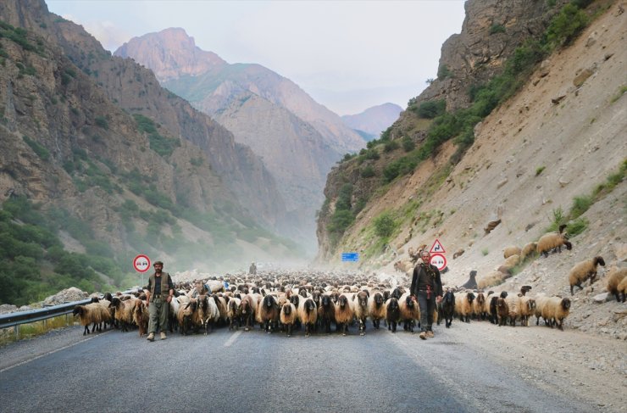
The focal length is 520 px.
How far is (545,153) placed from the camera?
30734 millimetres

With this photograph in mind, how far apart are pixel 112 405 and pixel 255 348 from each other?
4.53m

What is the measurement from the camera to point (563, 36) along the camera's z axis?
4031 cm

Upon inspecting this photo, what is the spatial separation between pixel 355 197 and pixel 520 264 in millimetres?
55894

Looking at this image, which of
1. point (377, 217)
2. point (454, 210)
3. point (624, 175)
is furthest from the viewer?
point (377, 217)

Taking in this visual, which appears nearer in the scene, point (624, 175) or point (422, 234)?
point (624, 175)

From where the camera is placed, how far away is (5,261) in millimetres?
47250

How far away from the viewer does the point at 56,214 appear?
69938 mm

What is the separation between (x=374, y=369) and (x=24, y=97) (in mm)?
81170

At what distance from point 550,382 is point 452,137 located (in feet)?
163

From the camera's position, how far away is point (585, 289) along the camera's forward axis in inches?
576

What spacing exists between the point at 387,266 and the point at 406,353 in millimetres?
33265

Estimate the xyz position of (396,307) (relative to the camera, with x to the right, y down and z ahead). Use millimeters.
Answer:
(2189, 2645, 13555)

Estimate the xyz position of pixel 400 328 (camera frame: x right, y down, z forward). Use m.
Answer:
(2.45, 3.44, 14.55)

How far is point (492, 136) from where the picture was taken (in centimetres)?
4222

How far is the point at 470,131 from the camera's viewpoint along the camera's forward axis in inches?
1927

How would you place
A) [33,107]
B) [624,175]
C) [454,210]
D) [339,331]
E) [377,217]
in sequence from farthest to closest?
[33,107]
[377,217]
[454,210]
[624,175]
[339,331]

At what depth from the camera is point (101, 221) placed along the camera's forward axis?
7938 centimetres

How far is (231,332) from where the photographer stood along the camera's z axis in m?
13.6

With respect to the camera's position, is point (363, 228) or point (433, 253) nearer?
point (433, 253)

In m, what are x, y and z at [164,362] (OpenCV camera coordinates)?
(-2.61, 2.74, 9.07)

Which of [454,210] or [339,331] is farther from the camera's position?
[454,210]

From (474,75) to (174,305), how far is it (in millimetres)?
54272
